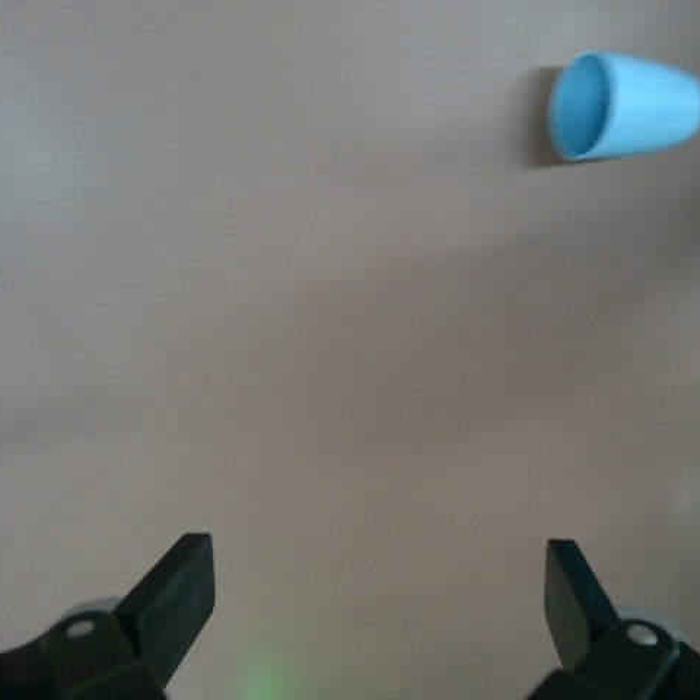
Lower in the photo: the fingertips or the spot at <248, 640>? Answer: the spot at <248, 640>
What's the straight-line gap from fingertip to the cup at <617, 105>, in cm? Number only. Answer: 39.6
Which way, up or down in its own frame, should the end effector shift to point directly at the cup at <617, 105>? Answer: up
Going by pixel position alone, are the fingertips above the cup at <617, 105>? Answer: no
